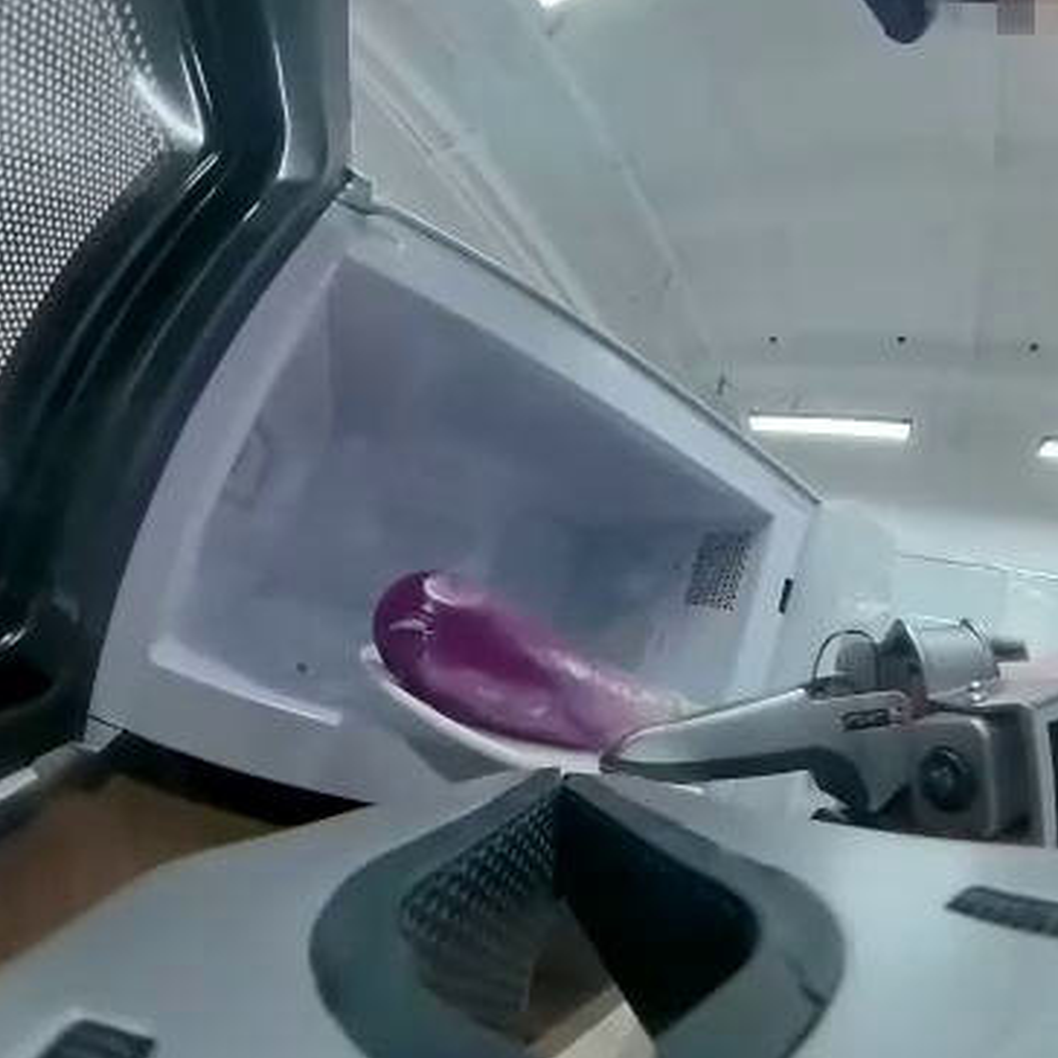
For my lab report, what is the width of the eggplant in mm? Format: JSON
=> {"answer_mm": 43}
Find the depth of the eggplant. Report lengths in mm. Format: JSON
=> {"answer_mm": 147}
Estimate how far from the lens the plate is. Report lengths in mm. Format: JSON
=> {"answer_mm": 132}
